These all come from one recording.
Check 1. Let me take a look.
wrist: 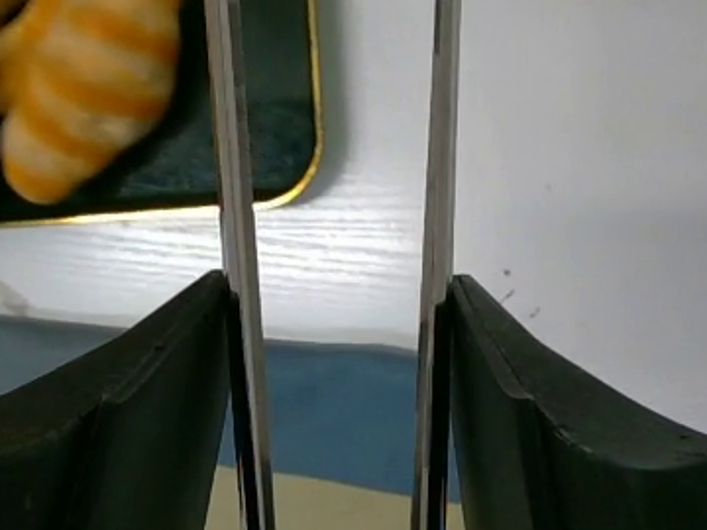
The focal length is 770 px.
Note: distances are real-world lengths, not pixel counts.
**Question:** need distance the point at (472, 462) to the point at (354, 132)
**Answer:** 26.5 centimetres

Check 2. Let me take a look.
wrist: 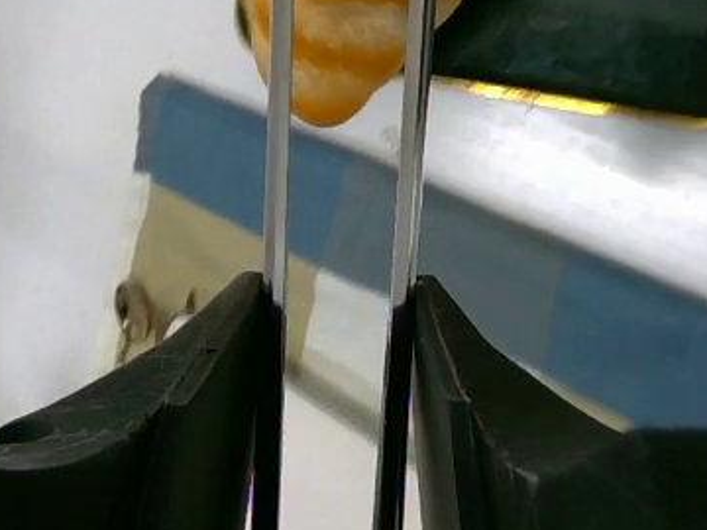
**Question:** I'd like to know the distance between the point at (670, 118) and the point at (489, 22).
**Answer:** 10.9 centimetres

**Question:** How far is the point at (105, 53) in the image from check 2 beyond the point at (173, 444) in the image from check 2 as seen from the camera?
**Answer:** 51.3 centimetres

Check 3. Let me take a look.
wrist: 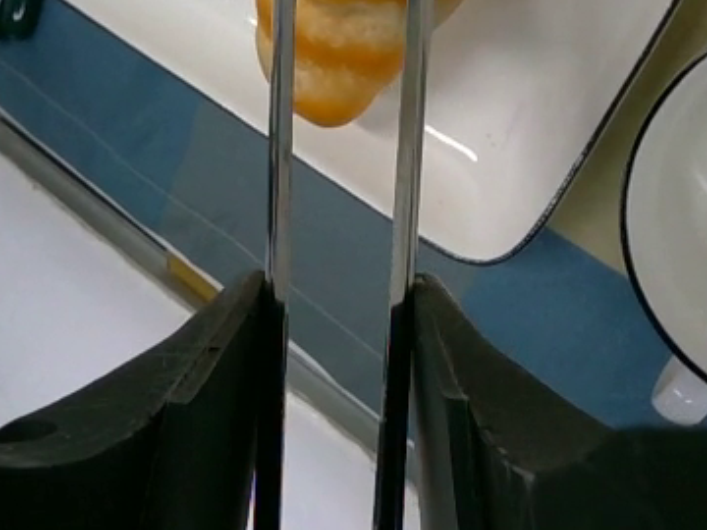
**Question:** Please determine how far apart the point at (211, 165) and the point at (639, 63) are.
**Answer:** 18.6 centimetres

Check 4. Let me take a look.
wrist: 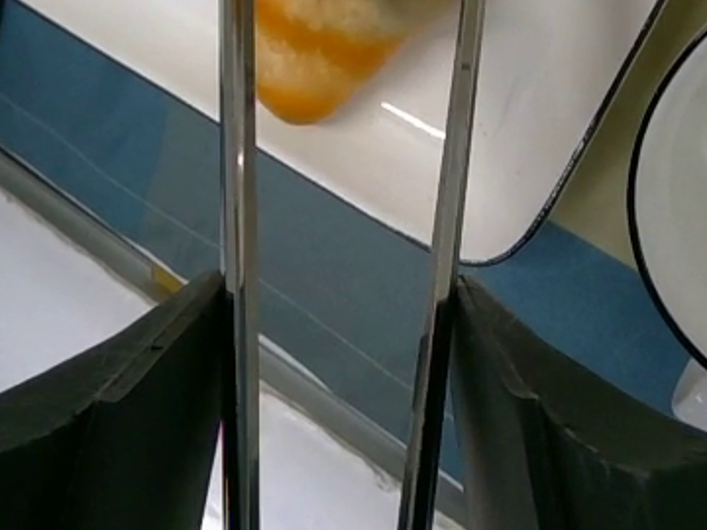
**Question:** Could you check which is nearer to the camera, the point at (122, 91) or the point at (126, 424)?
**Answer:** the point at (126, 424)

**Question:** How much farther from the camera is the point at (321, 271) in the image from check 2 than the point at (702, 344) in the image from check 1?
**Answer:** 10.8 centimetres

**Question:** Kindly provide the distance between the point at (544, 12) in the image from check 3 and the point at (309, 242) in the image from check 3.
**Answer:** 13.3 centimetres

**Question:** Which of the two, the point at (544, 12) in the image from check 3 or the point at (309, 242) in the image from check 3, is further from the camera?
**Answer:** the point at (309, 242) in the image from check 3

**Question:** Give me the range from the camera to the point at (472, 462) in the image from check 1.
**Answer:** 11.2 centimetres

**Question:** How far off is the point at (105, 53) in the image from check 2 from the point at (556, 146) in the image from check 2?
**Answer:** 39.4 centimetres

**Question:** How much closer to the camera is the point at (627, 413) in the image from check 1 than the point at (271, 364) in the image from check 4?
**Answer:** 23.7 centimetres

